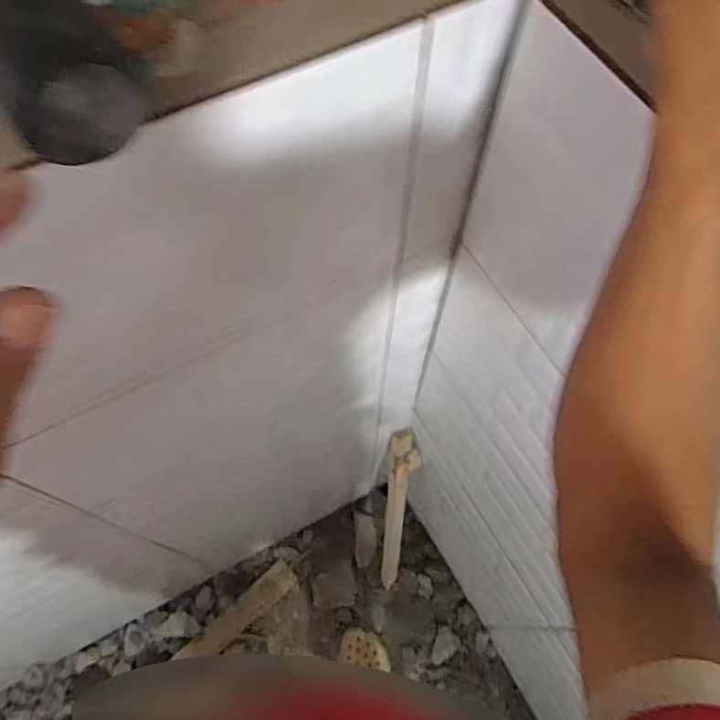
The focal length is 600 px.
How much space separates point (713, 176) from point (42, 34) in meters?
0.281

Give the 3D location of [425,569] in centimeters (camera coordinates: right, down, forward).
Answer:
(16.0, 51.3, 146.0)

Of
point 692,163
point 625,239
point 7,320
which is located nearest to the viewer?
point 7,320

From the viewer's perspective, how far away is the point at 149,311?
1.492 feet

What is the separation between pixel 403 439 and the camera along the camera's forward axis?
1.139 m

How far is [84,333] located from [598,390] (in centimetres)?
34.2

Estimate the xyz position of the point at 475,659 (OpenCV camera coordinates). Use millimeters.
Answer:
(266, 688, 1371)

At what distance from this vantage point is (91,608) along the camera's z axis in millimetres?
1296

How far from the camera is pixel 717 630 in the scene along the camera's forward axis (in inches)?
10.91

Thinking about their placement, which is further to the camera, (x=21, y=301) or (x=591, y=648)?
(x=591, y=648)

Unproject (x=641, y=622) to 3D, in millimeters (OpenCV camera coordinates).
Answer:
(132, 123, 279)

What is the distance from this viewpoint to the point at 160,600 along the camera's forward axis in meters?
1.406

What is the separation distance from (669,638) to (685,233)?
0.182 meters

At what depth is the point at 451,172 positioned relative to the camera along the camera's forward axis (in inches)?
19.44

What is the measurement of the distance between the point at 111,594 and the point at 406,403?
824 millimetres

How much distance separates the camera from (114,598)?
4.371 ft

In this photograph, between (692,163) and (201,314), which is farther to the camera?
(201,314)

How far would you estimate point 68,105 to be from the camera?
10.17 inches

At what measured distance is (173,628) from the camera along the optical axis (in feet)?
4.513

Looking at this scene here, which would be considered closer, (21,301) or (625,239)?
(21,301)

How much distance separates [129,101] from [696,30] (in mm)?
241

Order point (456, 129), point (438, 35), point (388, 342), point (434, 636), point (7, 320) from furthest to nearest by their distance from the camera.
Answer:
1. point (434, 636)
2. point (388, 342)
3. point (456, 129)
4. point (438, 35)
5. point (7, 320)

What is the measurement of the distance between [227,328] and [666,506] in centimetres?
36.8
